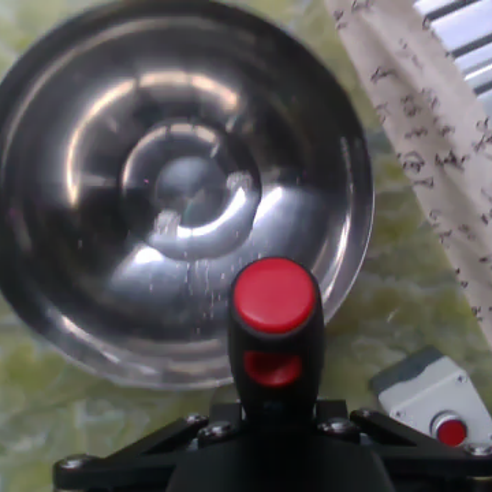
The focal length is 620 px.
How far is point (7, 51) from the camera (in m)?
0.530
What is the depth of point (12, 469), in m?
0.570
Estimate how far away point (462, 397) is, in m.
0.518
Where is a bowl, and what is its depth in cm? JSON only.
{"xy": [171, 166], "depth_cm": 54.1}
